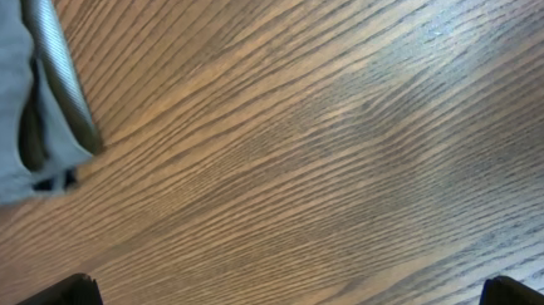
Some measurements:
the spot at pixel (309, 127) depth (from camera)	241 mm.
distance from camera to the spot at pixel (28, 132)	346 mm.
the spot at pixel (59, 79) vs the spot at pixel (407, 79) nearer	The spot at pixel (407, 79).
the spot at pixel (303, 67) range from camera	234 mm.
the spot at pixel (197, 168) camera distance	286 mm.
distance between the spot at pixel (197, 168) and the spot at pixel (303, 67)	106 mm.
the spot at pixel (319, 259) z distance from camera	258 mm.
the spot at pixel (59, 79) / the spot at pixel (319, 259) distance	243 mm.
